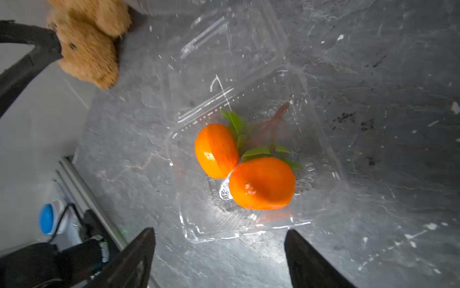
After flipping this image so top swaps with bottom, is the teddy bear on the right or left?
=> left
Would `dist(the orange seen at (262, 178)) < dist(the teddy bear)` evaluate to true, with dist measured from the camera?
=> yes
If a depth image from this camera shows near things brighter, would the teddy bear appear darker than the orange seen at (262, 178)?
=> yes
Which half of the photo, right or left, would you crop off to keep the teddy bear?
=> right
